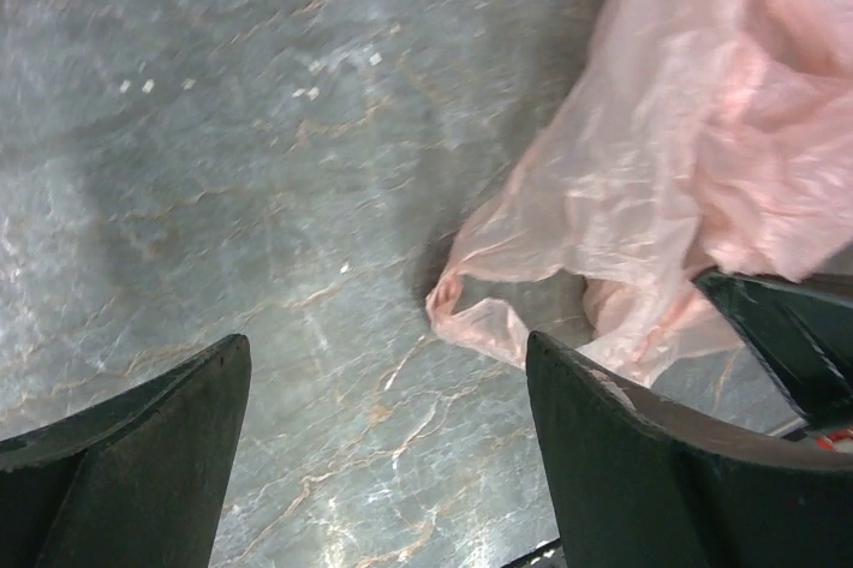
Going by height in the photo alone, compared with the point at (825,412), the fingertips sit higher.
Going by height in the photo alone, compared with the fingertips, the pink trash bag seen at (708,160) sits higher.
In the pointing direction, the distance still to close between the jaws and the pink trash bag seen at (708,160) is 4.3 inches.
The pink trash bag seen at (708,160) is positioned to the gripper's right.
